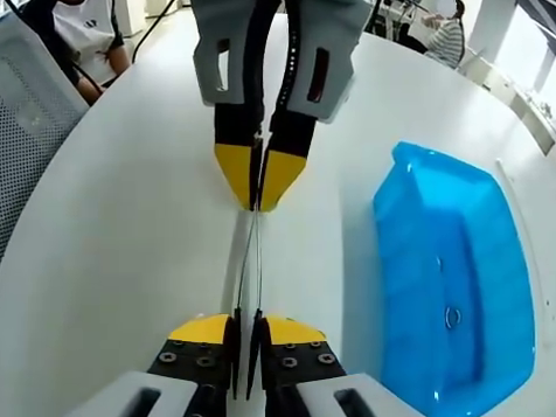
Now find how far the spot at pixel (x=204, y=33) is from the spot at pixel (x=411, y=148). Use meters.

about 0.138m

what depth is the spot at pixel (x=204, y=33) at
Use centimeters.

about 9.2cm

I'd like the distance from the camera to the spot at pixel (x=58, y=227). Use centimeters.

about 12.4cm

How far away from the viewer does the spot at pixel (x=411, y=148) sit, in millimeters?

about 141mm

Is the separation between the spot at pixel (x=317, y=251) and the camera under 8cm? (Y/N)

N

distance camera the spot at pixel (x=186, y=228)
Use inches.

about 5.7in

